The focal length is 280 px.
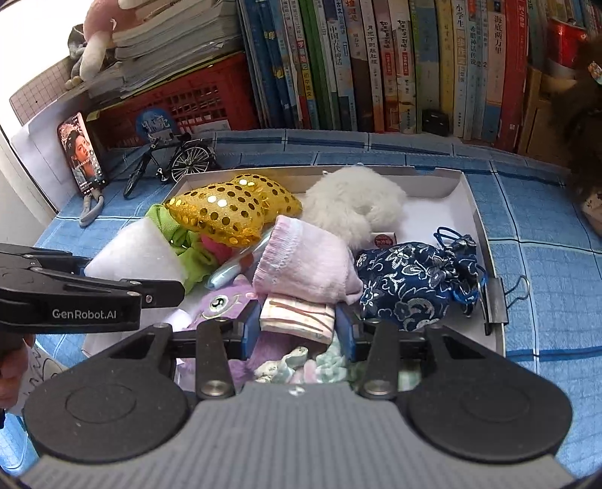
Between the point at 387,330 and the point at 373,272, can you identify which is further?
the point at 373,272

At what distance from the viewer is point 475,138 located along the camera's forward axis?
1.069 ft

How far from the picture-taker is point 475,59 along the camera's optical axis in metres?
0.245

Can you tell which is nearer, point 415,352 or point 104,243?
point 415,352

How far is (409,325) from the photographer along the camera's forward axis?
6.31 inches

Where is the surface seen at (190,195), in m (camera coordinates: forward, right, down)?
(0.201, -0.082, -0.035)

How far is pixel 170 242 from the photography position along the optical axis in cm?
23.1

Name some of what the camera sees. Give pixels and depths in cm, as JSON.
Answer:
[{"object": "propped phone", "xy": [82, 150], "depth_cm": 39.7}, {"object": "navy floral pouch", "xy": [406, 285], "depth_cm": 16.3}, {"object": "binder clip", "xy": [496, 301], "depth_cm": 14.0}, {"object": "pink striped folded cloth", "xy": [309, 265], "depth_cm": 16.4}]

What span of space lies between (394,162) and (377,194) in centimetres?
11.2

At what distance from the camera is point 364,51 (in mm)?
287

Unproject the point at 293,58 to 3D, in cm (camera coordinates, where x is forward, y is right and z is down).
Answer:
(29.7, -0.6, -22.7)

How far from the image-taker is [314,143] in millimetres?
347

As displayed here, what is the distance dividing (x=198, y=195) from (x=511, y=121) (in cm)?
38.0

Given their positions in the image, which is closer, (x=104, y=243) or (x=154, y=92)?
(x=104, y=243)

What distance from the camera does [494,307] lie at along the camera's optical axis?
0.453 feet

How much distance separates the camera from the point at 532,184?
0.239 meters

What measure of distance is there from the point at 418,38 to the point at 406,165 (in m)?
0.171

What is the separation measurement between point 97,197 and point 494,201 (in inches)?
22.50
